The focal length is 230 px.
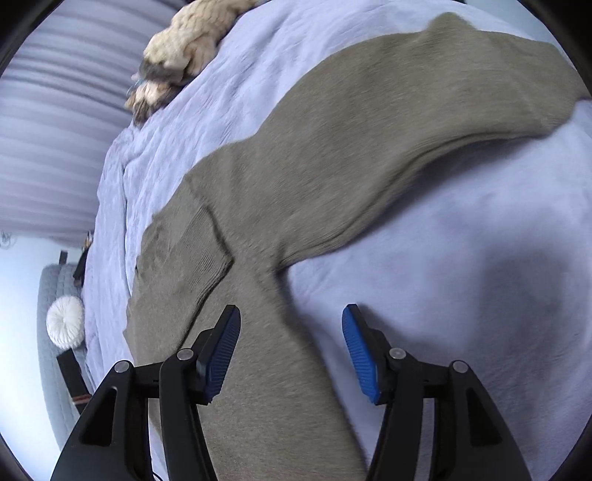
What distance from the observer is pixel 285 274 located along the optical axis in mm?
156

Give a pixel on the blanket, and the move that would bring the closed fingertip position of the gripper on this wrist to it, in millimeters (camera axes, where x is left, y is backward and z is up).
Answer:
[462, 278], offset (-80, 45, 24)

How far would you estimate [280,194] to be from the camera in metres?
0.164

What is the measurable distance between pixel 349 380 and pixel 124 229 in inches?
24.56

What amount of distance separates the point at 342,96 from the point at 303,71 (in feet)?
0.221

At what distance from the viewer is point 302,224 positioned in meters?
0.145

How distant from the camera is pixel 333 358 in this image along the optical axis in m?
0.127

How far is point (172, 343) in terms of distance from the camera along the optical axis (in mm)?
244

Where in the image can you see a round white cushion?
(64,327)

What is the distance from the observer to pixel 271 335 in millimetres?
149

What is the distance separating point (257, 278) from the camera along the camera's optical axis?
16.7cm

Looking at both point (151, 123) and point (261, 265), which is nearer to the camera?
point (261, 265)

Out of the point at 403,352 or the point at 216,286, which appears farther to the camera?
the point at 216,286

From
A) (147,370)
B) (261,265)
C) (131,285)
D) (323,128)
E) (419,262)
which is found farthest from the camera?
(131,285)

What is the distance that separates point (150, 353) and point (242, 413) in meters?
0.228

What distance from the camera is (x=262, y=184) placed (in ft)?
0.579

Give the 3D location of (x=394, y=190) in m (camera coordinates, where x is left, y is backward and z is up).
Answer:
(-0.053, -0.105, 0.031)

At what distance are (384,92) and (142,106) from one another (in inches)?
31.68

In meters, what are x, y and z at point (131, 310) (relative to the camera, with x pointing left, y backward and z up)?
(0.312, -0.356, -0.115)
